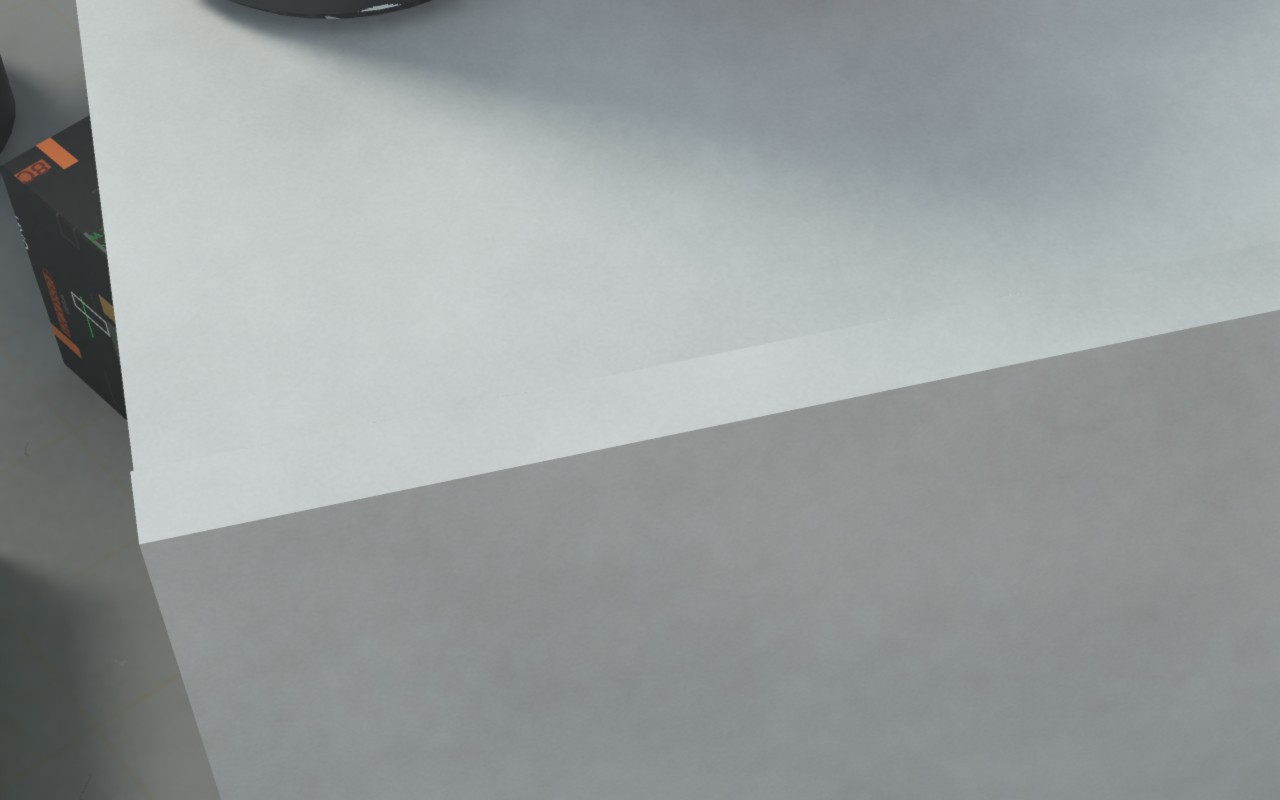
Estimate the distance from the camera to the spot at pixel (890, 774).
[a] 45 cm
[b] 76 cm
a
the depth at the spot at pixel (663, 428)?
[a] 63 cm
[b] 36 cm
b
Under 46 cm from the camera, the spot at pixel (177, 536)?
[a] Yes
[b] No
a
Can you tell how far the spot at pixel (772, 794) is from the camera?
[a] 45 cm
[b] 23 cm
a
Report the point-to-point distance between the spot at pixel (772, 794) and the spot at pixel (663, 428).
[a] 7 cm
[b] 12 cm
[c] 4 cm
b
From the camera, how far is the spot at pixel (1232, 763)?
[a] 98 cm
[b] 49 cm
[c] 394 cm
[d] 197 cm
b
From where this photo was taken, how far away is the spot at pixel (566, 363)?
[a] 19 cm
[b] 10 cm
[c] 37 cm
c
